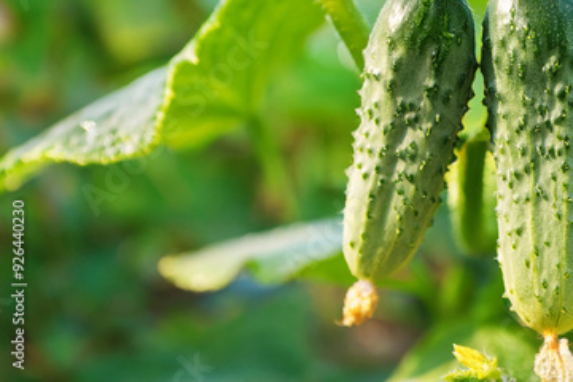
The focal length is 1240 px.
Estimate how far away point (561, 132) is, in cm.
32.1
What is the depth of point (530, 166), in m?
0.324
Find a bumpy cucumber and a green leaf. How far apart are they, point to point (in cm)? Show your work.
Bumpy cucumber: at (546, 145), depth ≈ 32.4 cm
Green leaf: at (257, 255), depth ≈ 49.5 cm
Gap in the image plane ≈ 10.5 cm
Depth gap = 49.5 - 32.4 = 17.1 cm
Straight-line distance = √(gap in the image plane² + depth gap²) = √(10.5² + 17.1²) = 20.1 cm
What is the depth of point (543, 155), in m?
0.323
